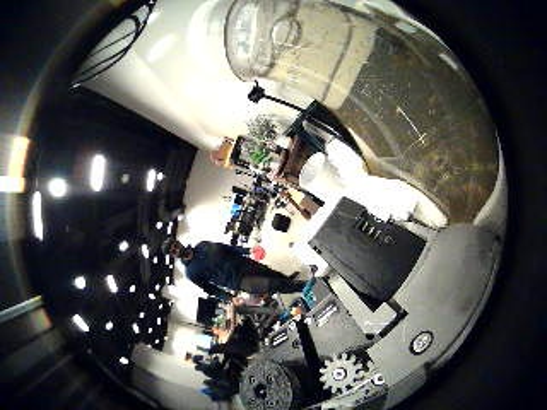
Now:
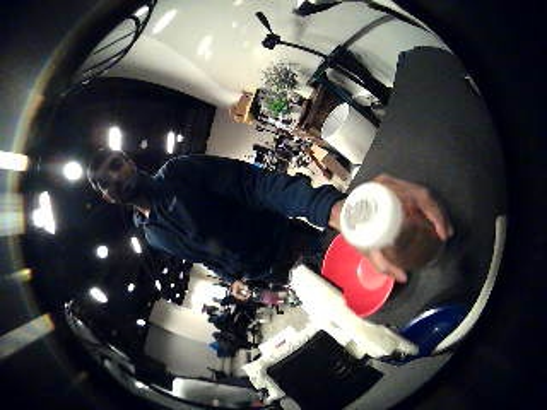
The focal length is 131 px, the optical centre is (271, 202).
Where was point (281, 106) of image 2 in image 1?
[261, 157]
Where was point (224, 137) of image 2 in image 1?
[204, 179]
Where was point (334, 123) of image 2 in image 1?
[311, 172]
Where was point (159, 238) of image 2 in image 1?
moved
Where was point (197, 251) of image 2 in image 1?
moved
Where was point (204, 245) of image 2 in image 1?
moved
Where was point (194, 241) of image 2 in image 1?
moved
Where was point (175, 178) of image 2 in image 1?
moved
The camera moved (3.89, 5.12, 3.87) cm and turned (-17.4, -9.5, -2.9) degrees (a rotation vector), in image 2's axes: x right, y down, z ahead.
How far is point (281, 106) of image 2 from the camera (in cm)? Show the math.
Same point in image 1: (261, 157)
Lens distortion: too large to triangulate
Estimated depth ≈ 76.8 cm
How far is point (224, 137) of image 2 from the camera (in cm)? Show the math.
Same point in image 1: (204, 179)
Lens distortion: too large to triangulate
Estimated depth ≈ 454.9 cm
